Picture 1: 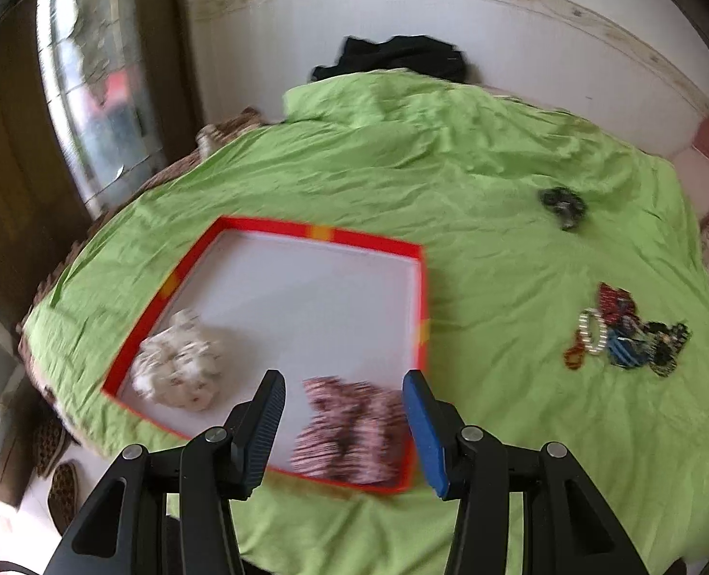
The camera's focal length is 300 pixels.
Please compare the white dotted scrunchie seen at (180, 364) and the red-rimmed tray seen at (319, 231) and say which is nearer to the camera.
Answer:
the white dotted scrunchie
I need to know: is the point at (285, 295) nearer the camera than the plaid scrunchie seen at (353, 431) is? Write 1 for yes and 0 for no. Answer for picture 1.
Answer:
0
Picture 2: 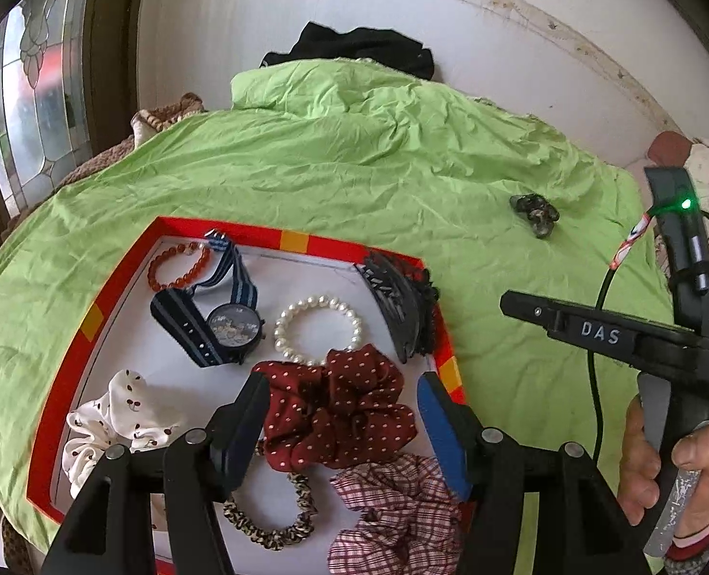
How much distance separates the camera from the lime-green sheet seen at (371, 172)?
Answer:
18.3 inches
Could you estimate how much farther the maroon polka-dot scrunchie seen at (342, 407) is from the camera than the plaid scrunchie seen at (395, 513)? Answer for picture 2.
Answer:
1.8 inches
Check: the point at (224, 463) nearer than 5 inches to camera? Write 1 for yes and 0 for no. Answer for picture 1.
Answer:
1
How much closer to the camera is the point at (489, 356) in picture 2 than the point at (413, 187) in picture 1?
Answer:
9.8 inches
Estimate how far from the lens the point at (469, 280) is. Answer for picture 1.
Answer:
13.4 inches
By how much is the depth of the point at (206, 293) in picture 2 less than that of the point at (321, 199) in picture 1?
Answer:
8.9 inches
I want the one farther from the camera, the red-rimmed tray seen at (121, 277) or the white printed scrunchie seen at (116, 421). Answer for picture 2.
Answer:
the red-rimmed tray
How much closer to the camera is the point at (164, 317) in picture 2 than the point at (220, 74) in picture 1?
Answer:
29.3 inches
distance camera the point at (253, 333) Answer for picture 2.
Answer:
7.4 inches
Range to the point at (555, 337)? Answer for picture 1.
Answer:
11.2 inches
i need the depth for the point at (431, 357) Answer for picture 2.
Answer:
8.8 inches
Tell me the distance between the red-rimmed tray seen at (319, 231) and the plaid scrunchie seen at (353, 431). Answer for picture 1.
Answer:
9.5 inches
